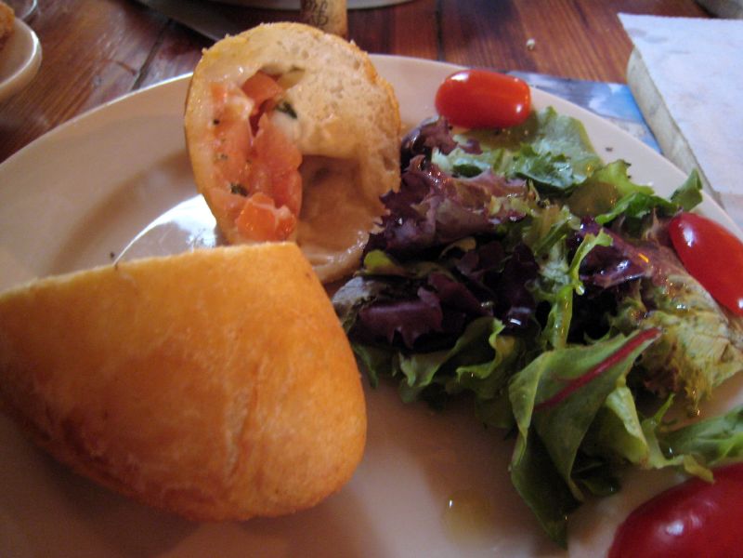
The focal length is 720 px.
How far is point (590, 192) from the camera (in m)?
0.219
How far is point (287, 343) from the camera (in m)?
0.149
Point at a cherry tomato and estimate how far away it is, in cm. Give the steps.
Location: (483, 99)
Edges: (436, 97), (530, 101)
Size in the image = sqrt((530 - 436)^2 + (101 - 97)^2) = 94 px
Actual size: about 3.3 cm
Depth = focal length * actual size / size in the image = 720 * 3.3 / 94 = 25.3 cm
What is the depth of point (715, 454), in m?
0.163
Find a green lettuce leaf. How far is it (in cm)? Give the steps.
Location: (563, 418)
Edges: (529, 505), (600, 341)
Size in the image = sqrt((600 - 529)^2 + (505 - 341)^2) = 179 px
Actual size: about 4.2 cm
Depth = focal length * actual size / size in the image = 720 * 4.2 / 179 = 16.9 cm
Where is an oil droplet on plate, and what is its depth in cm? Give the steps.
Location: (470, 517)
Edges: (458, 490), (481, 544)
Size in the image = sqrt((481 - 458)^2 + (544 - 490)^2) = 59 px
Actual size: about 1.4 cm
Depth = focal length * actual size / size in the image = 720 * 1.4 / 59 = 17.1 cm
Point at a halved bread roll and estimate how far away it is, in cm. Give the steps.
Location: (294, 140)
Edges: (244, 33), (352, 269)
Size in the image = sqrt((352 - 244)^2 + (269 - 33)^2) = 260 px
Actual size: about 8.0 cm
Depth = focal length * actual size / size in the image = 720 * 8.0 / 260 = 22.2 cm
